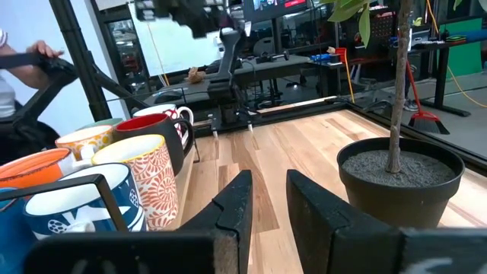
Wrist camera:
Question: What's the planar correction from the current tool axis to the pot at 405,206? No need to be exact.
Answer: Right: 0.14 metres / down: 0.09 metres

Question: What's the planar correction from the current tool axis to the blue-and-white mug at 65,210? No need to be exact.
Answer: Left: 0.15 metres / down: 0.06 metres

Question: What's the planar correction from the current tool axis to the blue mug at 17,239? No need to be exact.
Answer: Left: 0.19 metres / down: 0.08 metres

Question: how far to the handle at 95,179 from the fingertips
No need to be exact.
Answer: Roughly 0.12 metres

